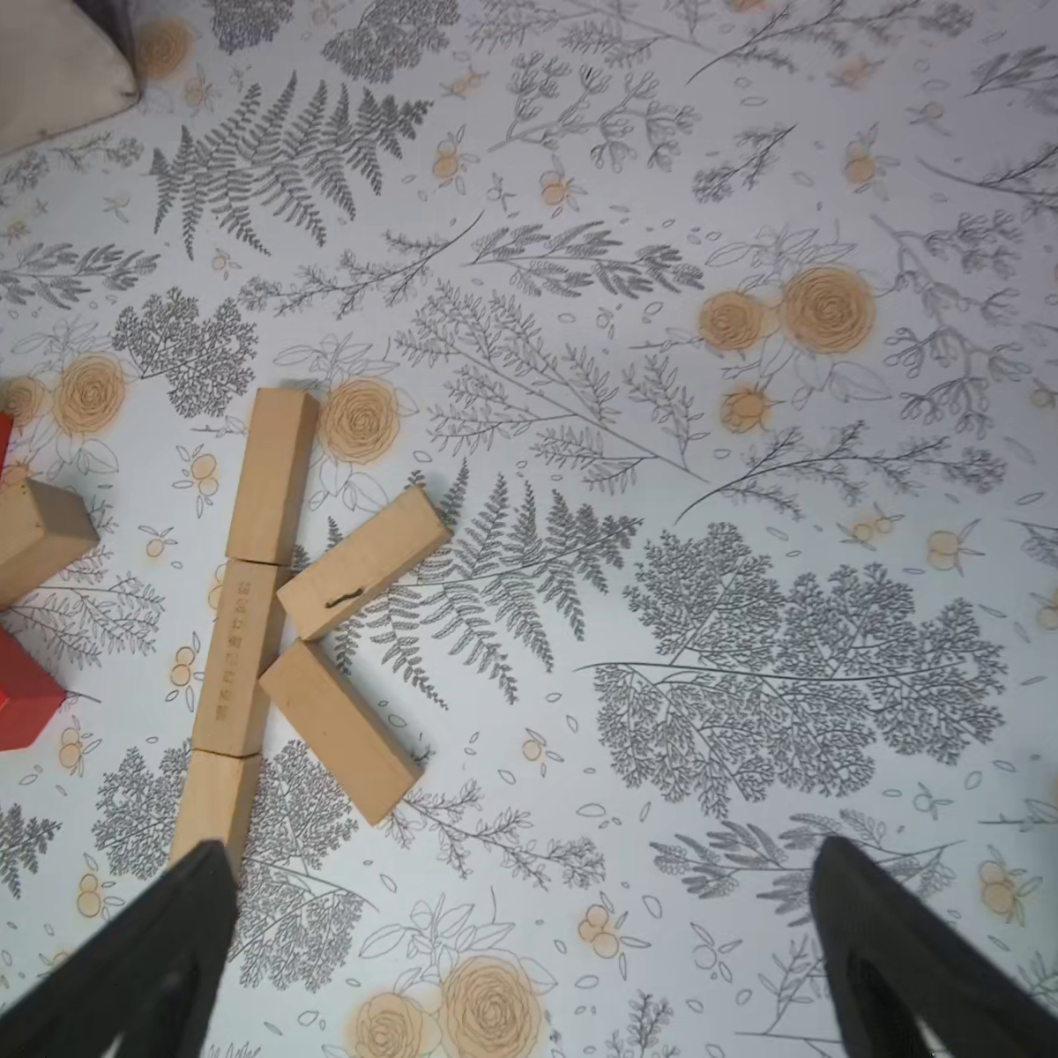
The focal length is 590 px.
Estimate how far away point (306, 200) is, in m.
0.309
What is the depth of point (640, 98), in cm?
29.3
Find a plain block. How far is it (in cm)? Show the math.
Pixel: (356, 747)
Edges: (282, 654), (398, 801)
Span in the image = sqrt((398 - 282)**2 + (801 - 654)**2) = 187 px
Physical span ~ 7.5 cm
Distance from the camera = focal length * physical span / span in the image = 590 * 7.5 / 187 = 23.7 cm
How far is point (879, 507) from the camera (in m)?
0.244
